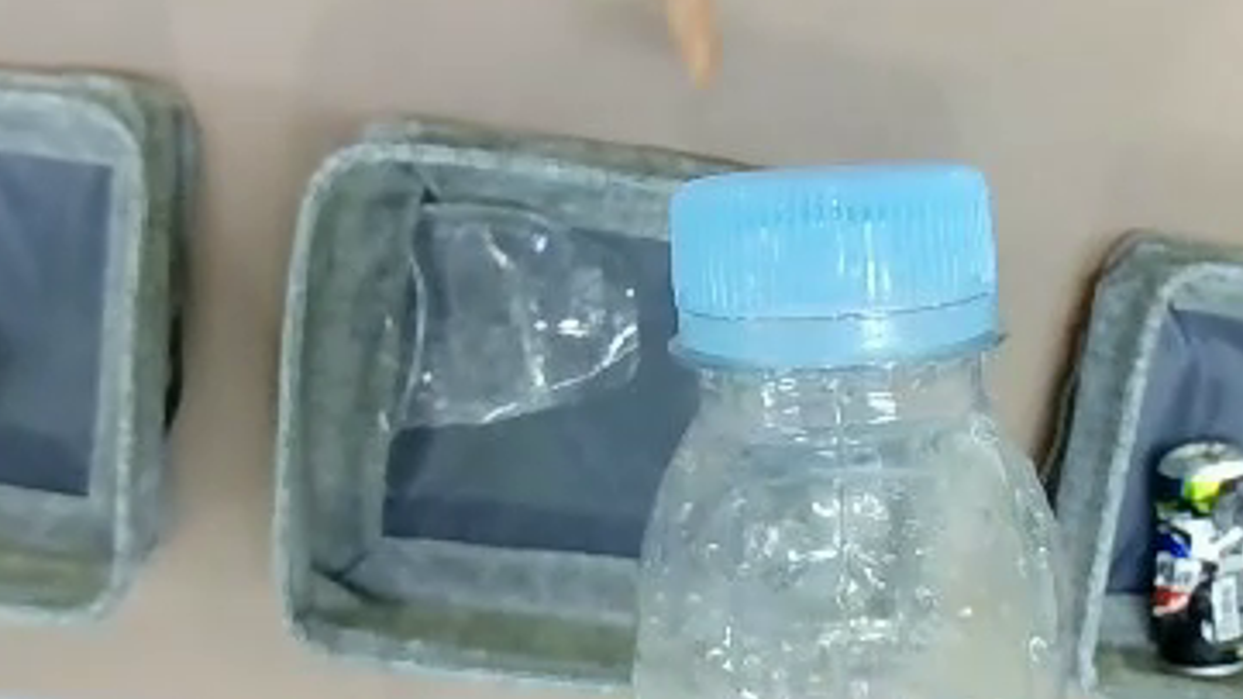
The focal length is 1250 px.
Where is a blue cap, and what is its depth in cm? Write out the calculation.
Location: (852, 266)
Edges: (673, 273), (993, 261)
Apparent size = sqrt((993 - 673)^2 + (273 - 261)^2) = 320 px
Physical size ≈ 2.8 cm
Depth = focal length * physical size / apparent size = 1250 * 2.8 / 320 = 10.9 cm
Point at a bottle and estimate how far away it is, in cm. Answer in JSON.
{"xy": [852, 666], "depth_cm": 10.2}
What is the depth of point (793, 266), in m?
0.10
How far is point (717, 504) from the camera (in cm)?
10.8
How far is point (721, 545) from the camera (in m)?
0.11
